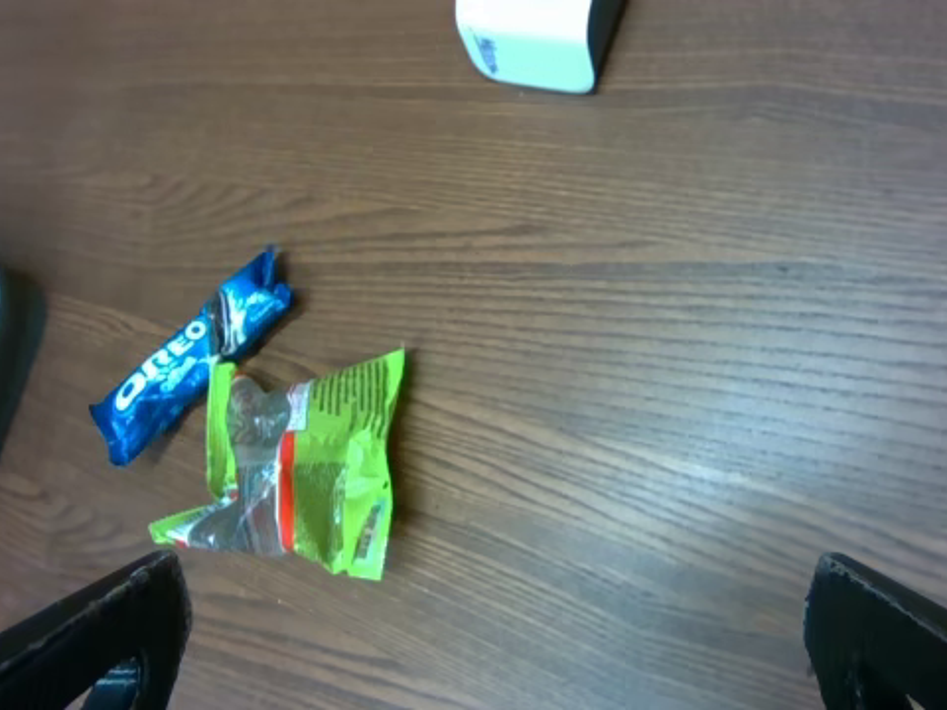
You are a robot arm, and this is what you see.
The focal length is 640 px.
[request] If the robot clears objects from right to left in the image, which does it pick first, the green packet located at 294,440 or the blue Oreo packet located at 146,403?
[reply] The green packet
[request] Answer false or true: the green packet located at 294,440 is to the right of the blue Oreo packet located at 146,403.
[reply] True
